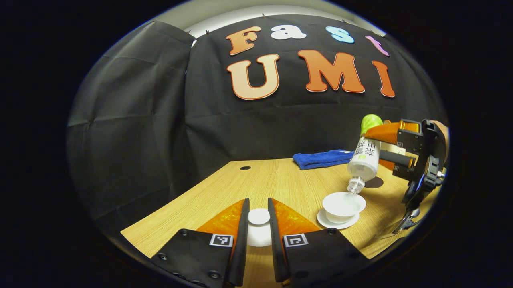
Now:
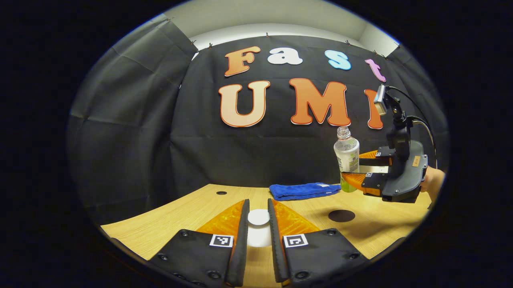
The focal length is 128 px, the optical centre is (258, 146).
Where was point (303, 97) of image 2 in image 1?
[314, 66]
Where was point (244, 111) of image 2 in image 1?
[257, 84]
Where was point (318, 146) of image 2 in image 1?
[336, 113]
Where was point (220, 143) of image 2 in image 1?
[237, 118]
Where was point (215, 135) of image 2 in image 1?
[231, 111]
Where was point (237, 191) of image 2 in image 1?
[260, 164]
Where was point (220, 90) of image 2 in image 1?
[229, 68]
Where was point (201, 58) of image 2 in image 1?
[201, 43]
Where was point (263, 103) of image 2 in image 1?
[276, 74]
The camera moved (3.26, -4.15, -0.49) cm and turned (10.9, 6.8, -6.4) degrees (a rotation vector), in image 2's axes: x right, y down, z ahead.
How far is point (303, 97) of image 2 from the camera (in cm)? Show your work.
Match in image 1: (314, 66)
Lens distortion: too large to triangulate
Estimated depth ≈ 65.7 cm
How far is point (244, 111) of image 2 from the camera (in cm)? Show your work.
Match in image 1: (257, 84)
Lens distortion: too large to triangulate
Estimated depth ≈ 70.7 cm
